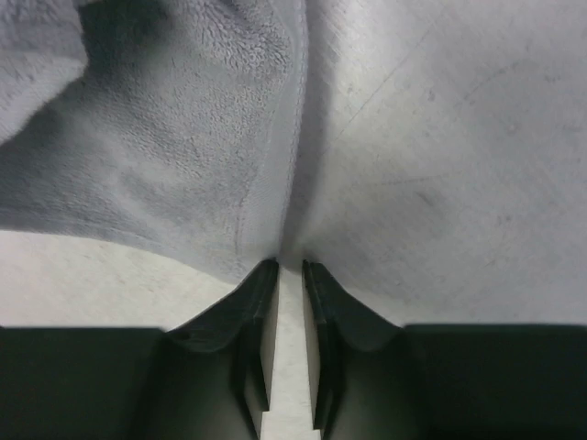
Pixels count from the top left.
Measured from the camera, the surface at (193, 202) is 5.8 inches away.
Measured point to point, the surface at (486, 28) and the surface at (256, 341) are 3.6 inches apart.
Depth comparison of the surface at (422, 423) and the surface at (419, 309): the farther is the surface at (419, 309).
Between the surface at (483, 19) and the surface at (109, 71), the object deeper in the scene is the surface at (109, 71).
The segment joining the surface at (419, 309) and the surface at (483, 19) has a length of 4.0 inches.
The surface at (486, 28) has a depth from the camera of 3.4 inches.
Measured point to point, the surface at (193, 202) and the surface at (109, 71) are 2.2 inches apart.
